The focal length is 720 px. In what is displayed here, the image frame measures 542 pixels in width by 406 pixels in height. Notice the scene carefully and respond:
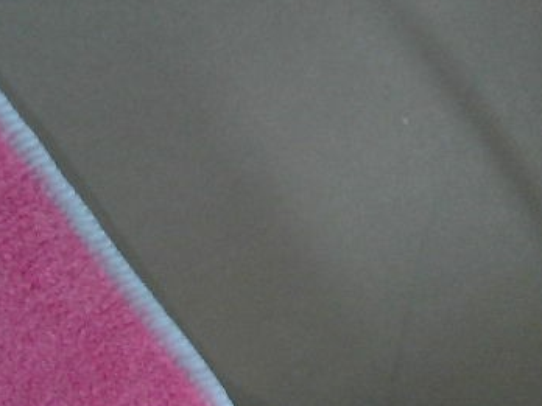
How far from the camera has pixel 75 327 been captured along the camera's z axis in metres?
0.186

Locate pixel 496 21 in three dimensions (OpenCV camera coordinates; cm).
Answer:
(5.4, -4.4, 18.4)

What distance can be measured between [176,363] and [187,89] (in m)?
0.072

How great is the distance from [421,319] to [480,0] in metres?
0.082

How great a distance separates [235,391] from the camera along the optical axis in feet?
0.640

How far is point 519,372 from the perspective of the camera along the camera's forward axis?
201 millimetres

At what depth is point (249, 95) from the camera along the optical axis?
0.182 m

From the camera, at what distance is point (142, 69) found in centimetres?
17.8

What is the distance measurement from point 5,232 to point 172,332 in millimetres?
51

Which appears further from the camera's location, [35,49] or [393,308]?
[393,308]

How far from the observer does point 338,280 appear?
19.2 centimetres

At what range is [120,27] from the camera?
0.577 feet

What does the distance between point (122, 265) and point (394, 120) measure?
0.259ft

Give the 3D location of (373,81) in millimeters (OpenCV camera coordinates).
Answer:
(25, -30, 184)

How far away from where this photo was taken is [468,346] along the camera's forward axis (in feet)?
0.650

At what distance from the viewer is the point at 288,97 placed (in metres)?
0.183

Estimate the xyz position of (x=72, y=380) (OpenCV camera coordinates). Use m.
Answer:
(-0.053, 0.048, 0.189)

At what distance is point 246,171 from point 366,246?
0.122ft

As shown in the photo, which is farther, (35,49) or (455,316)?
(455,316)

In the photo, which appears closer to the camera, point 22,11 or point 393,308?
point 22,11

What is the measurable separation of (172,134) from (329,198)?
44 mm
